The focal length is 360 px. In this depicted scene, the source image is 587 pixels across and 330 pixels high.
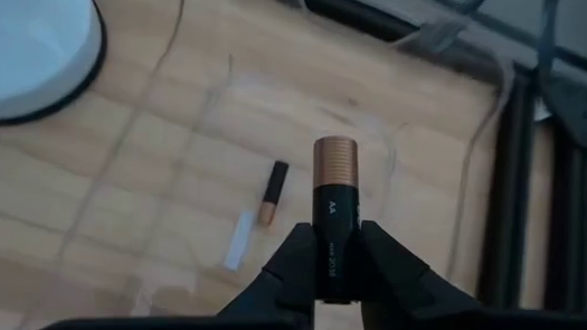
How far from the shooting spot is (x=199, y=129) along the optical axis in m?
0.256

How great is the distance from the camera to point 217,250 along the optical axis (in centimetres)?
23.4

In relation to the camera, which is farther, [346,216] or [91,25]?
[91,25]

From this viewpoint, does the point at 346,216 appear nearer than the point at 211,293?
Yes

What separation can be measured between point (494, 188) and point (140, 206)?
0.845ft

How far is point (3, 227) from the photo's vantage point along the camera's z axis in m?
0.217

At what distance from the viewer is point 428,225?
0.870 feet

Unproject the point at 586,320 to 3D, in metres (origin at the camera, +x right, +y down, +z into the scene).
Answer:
(0.028, 0.015, 0.035)

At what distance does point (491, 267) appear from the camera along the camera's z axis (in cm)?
25.4

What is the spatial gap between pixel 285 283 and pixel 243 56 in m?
0.239

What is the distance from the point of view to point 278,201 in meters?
0.251

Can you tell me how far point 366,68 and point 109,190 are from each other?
0.210 meters

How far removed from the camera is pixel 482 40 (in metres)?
0.305

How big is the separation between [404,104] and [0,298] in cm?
29.7

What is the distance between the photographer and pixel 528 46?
1.032 ft

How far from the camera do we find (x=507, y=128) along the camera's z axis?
28.9 centimetres

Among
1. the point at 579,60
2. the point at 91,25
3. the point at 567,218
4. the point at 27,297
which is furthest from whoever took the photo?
the point at 579,60

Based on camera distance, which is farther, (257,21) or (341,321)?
(257,21)

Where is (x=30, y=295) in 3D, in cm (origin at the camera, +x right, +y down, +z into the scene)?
(-15.3, 7.6, 20.9)

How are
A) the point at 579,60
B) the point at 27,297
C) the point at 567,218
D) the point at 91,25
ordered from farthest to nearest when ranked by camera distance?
the point at 579,60 > the point at 567,218 > the point at 91,25 > the point at 27,297

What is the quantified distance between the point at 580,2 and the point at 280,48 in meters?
0.314

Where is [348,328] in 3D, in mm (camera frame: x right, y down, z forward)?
(35, 106, 233)

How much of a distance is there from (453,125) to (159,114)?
0.742 feet
